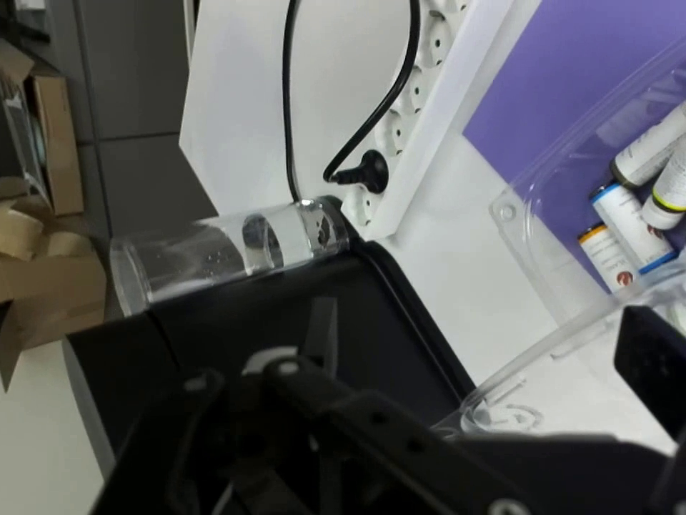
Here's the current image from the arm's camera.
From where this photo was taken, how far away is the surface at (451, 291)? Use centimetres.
49.4 cm.
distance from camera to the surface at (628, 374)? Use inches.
5.8 in.
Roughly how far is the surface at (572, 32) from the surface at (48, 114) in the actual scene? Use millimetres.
1637 mm.
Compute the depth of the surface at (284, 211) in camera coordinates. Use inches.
22.8 in.
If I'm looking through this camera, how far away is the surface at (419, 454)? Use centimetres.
8.2 cm.
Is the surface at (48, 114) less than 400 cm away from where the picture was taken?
Yes.
